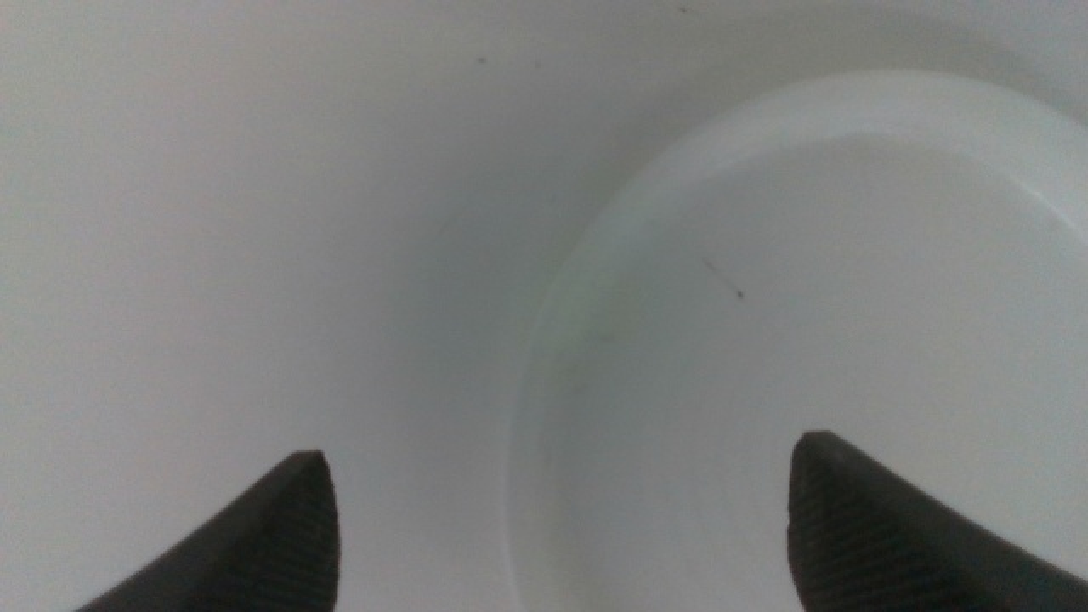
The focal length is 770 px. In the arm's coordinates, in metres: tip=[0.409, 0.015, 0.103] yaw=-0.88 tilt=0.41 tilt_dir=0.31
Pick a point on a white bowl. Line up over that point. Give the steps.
White bowl: pixel (852, 306)
Spot straight below the gripper: (516, 438)
Gap right in the image ≈ 0.086 m
Gap up in the image ≈ 0.029 m
Image right, in the arm's axes = (cos(yaw), sin(yaw)) = (cos(-0.88), sin(-0.88)) = (0.637, -0.771)
Image up, in the arm's axes = (-sin(yaw), cos(yaw)) = (0.771, 0.637)
Move = gap right × image right + gap up × image up = 0.086 × (0.637, -0.771) + 0.029 × (0.771, 0.637) = (0.077, -0.048) m
Goal = tip + move = (0.409, 0.015) + (0.077, -0.048) = (0.486, -0.033) m
Distance to move = √(0.077² + (-0.048)²) = 0.091 m
Lined up to begin with (within 0.02 m)? 0.091 ≥ 0.02, so no
